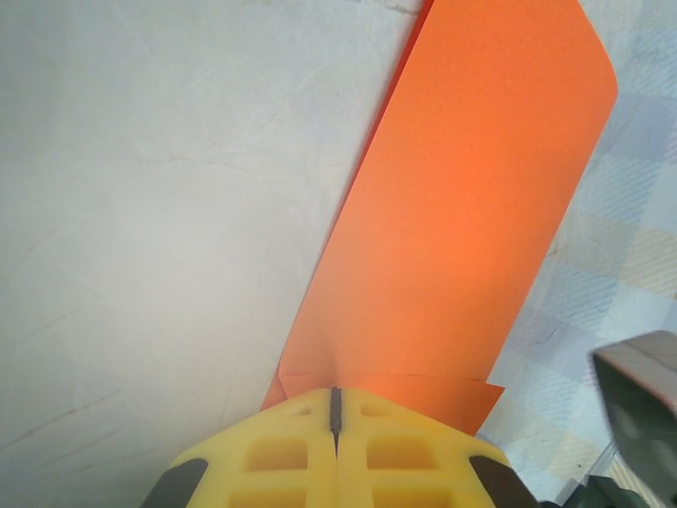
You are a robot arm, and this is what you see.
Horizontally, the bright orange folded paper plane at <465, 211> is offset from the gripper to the right.
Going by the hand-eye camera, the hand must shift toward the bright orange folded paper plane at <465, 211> up.
